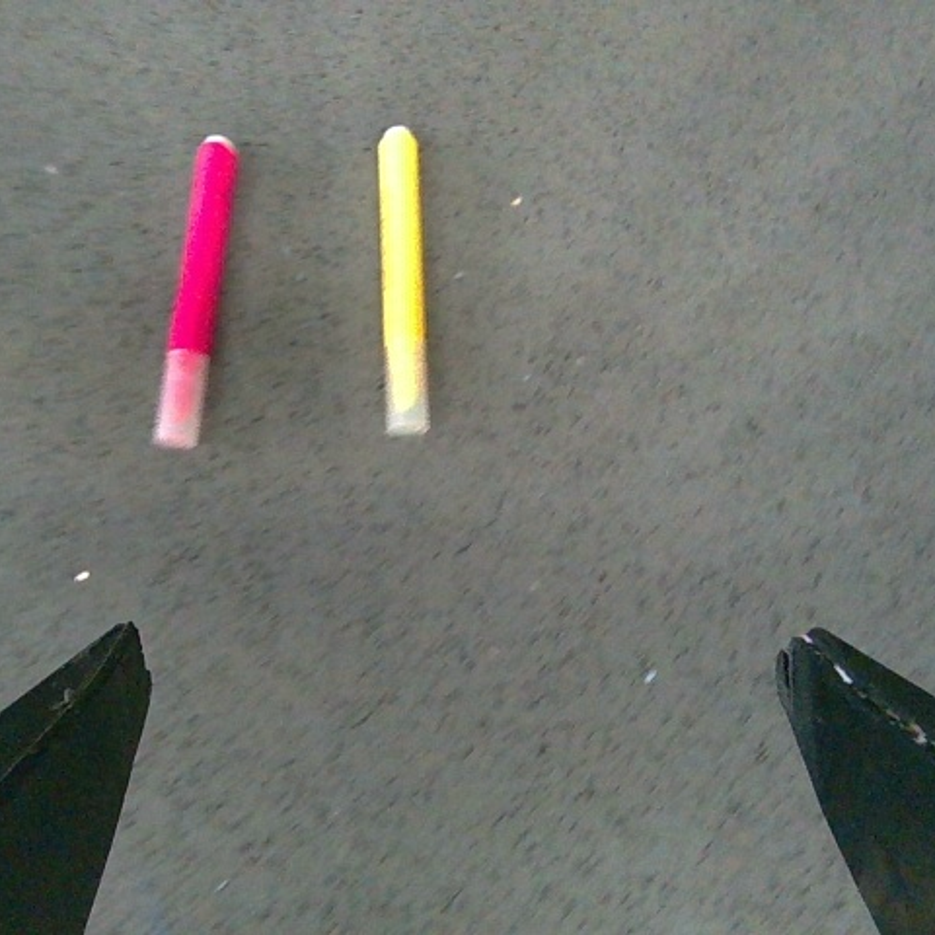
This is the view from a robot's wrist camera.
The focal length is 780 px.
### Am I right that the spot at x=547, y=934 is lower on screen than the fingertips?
Yes.

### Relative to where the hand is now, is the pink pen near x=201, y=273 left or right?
That's left.

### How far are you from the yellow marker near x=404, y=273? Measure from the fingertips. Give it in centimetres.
The gap is 23.0cm.

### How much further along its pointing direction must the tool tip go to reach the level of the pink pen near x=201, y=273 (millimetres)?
Around 227mm to go.

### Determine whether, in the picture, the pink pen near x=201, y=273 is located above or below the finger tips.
The pink pen near x=201, y=273 appears above the finger tips in the picture.

